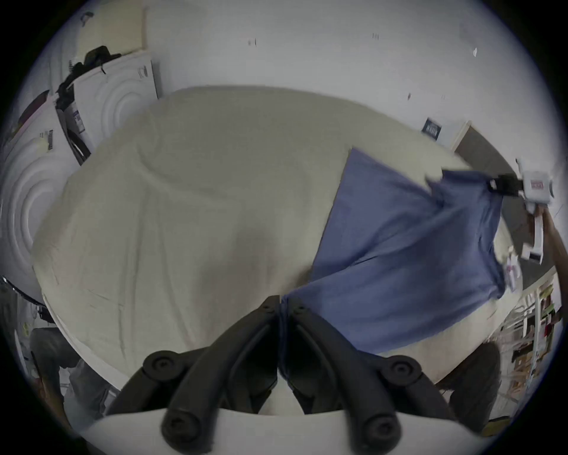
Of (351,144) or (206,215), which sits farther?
(351,144)

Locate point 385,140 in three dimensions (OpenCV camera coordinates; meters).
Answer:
(0.342, -0.298, 0.452)

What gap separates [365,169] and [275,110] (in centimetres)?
33.9

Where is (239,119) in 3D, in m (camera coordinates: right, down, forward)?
(-0.119, -0.286, 0.375)

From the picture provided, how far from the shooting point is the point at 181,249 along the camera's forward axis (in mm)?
180

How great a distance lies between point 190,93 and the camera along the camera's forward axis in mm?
588

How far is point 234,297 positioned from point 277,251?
73 mm

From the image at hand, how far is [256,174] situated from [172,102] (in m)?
0.702

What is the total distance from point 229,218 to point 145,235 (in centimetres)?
12.5

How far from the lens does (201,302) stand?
15.4 cm

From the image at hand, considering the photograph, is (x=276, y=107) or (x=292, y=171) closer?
(x=292, y=171)

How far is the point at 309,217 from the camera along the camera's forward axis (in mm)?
226

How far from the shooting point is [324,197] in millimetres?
251

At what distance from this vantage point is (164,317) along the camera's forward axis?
13.8cm

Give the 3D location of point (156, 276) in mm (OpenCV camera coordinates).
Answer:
(-153, 58, 157)

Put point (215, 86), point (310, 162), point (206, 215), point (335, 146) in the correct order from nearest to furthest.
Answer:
point (206, 215) → point (310, 162) → point (335, 146) → point (215, 86)

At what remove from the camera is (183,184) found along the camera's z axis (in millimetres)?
231

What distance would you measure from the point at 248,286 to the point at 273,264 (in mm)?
38

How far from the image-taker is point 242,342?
0.061 metres

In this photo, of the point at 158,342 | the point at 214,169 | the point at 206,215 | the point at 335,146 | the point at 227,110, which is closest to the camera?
the point at 158,342

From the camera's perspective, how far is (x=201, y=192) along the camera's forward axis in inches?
8.91

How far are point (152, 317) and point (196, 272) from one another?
8.1 centimetres

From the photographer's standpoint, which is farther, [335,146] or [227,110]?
[227,110]
